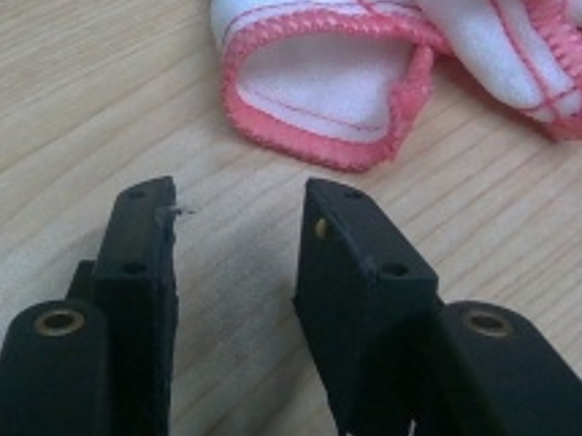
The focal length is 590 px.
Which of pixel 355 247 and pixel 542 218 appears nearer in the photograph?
pixel 355 247

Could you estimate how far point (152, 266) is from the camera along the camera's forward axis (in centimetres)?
7.0

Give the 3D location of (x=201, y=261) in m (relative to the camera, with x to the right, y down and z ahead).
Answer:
(-0.017, 0.008, 0.113)

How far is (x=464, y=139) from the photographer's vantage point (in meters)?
0.14

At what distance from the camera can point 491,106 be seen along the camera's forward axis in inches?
5.66

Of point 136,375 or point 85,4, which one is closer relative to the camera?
point 136,375

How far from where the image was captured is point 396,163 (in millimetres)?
131

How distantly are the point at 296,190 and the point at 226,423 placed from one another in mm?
49

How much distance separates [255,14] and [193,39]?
0.03 metres

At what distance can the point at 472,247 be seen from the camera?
12.4 cm

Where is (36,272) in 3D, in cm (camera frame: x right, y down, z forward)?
(-4.8, 1.0, 10.5)

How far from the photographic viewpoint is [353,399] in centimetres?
7.6

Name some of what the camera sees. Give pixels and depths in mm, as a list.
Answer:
- red stitched hem (545, 20): 133 mm

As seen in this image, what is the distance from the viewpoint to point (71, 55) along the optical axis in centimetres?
13.3

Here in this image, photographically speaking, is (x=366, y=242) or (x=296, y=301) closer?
(x=366, y=242)

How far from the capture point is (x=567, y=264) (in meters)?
0.13

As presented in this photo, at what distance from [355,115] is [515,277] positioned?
46 mm

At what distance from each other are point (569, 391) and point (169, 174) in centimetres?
8.2
